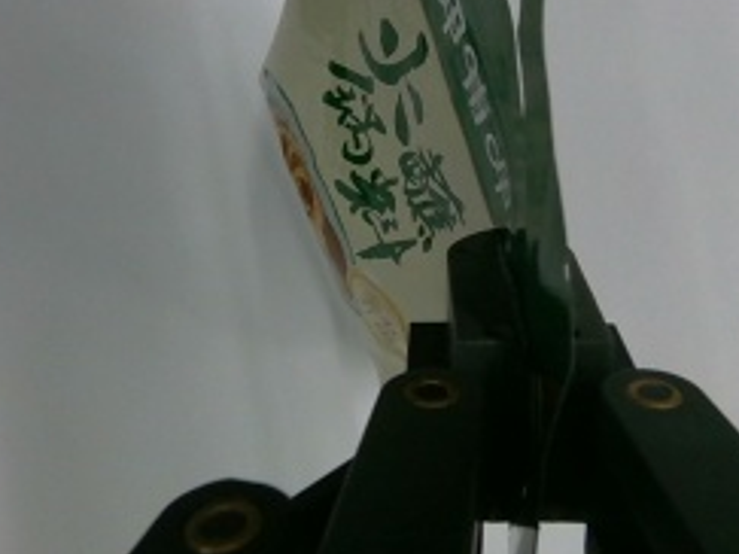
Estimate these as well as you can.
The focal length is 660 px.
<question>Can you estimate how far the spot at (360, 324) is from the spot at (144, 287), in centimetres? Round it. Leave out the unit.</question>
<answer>7</answer>
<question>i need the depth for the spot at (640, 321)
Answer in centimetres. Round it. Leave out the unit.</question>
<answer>26</answer>
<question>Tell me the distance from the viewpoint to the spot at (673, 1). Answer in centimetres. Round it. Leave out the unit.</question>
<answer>26</answer>
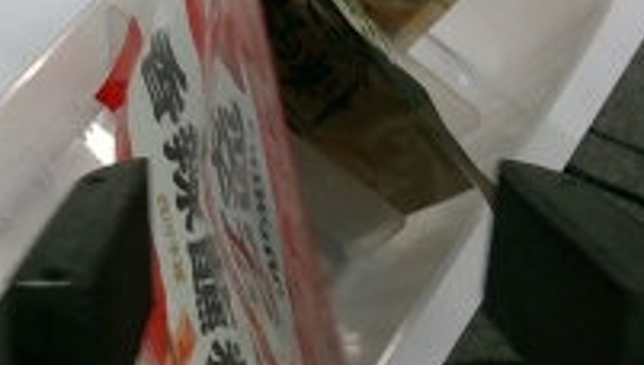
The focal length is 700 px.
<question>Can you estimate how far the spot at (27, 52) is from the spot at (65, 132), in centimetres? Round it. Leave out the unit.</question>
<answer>4</answer>
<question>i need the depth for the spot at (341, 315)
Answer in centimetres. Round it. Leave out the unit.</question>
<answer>27</answer>
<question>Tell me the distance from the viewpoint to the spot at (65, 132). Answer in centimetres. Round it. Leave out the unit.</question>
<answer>28</answer>
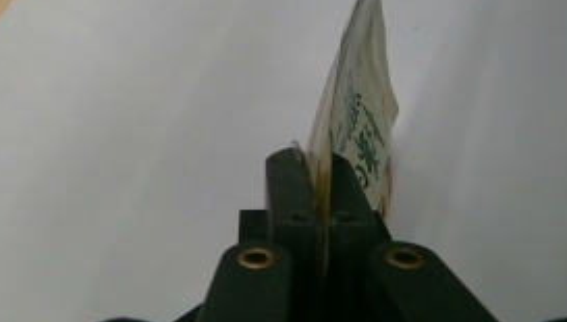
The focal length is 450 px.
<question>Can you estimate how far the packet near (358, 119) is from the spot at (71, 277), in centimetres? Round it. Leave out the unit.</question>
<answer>21</answer>
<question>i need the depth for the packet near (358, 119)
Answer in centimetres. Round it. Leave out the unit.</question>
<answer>15</answer>
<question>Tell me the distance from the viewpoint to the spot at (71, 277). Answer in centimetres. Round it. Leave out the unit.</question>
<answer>26</answer>
